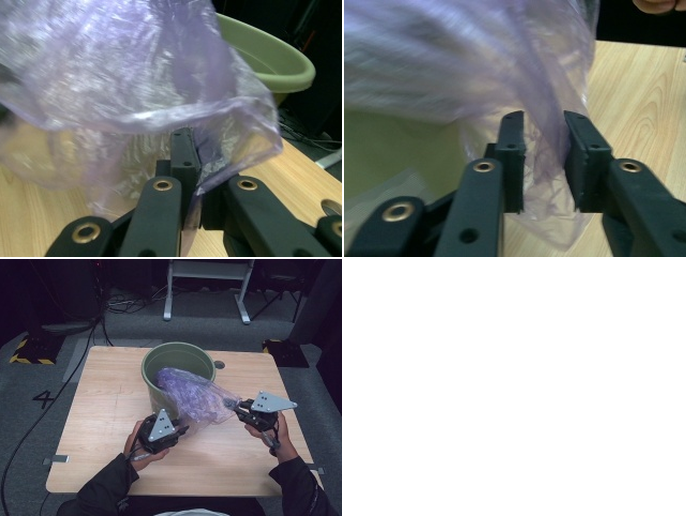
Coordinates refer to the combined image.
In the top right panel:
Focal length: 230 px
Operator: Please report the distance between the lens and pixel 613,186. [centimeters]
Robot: 6.7cm
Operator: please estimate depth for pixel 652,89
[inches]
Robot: 13.4in
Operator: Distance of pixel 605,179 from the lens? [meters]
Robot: 0.075m
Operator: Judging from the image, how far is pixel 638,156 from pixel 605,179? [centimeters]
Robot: 21.2cm
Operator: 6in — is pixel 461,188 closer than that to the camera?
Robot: yes
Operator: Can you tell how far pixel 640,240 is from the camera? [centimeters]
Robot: 5.2cm
